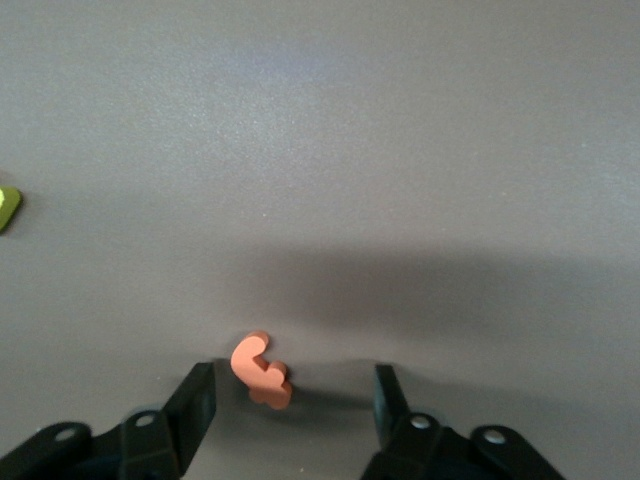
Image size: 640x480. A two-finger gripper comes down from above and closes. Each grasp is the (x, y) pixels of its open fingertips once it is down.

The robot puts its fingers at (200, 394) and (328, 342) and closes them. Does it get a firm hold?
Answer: Yes

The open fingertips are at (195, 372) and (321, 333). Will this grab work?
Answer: Yes

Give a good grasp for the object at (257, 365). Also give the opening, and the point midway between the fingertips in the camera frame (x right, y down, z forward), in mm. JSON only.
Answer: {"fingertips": [[222, 390], [305, 345]], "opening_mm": 40, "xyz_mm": [-24, 52, 157]}

